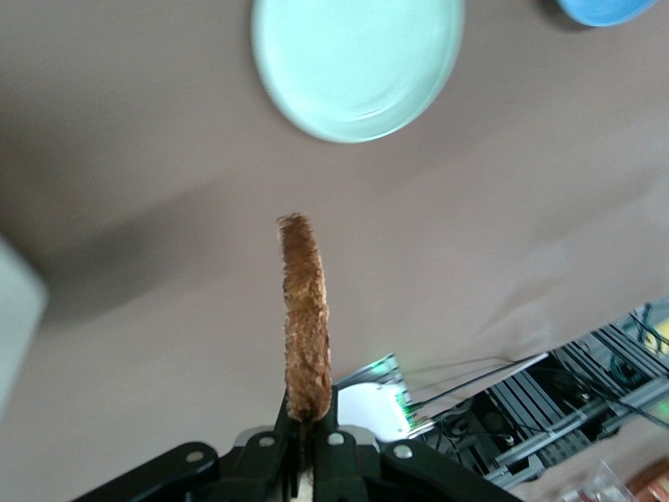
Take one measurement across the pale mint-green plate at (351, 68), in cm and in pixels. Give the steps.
True size ≈ 20.3 cm
Edge pixels: (258, 71), (451, 71)
Apparent size = 451 − 258 = 193 px
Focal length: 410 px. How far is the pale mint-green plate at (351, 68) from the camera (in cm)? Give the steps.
Depth = focal length × true size / apparent size = 410 × 20.3 / 193 = 43.1 cm
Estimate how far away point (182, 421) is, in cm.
61.8
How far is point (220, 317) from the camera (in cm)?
53.1
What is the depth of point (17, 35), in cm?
31.7
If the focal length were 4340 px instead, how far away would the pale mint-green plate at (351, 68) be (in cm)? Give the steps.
Depth = focal length × true size / apparent size = 4340 × 20.3 / 193 = 456.5 cm
